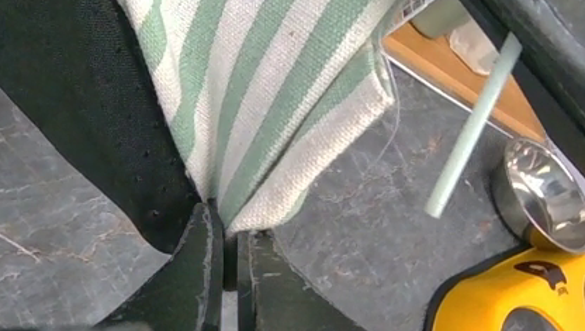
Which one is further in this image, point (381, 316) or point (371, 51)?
point (381, 316)

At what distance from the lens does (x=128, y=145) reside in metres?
0.149

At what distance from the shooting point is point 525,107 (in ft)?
2.657

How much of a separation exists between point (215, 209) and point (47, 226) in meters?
0.263

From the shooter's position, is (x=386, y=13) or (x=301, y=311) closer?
(x=301, y=311)

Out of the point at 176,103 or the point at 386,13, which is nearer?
the point at 386,13

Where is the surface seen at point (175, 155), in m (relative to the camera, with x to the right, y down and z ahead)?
(-0.028, -0.002, 0.143)

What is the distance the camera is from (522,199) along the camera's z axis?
0.698 metres

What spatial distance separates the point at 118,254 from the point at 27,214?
0.204 ft

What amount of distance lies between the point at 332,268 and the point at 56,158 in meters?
0.233

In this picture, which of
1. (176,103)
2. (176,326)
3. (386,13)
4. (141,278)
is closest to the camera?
(176,326)

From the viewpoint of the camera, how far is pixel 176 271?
10.0cm

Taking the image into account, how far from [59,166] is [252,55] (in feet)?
0.957

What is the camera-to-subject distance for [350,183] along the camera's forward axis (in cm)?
55.2

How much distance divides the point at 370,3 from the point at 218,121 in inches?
1.63

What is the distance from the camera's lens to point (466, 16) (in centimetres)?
70.1

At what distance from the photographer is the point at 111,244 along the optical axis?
0.381 meters

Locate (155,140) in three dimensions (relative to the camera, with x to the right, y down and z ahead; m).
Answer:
(-0.033, -0.006, 0.144)

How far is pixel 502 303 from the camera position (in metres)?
0.548

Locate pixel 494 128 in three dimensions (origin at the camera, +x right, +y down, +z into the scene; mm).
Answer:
(241, -45, 756)

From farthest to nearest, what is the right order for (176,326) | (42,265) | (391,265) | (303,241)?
(391,265) → (303,241) → (42,265) → (176,326)

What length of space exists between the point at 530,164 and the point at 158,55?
657mm

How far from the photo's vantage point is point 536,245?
679mm
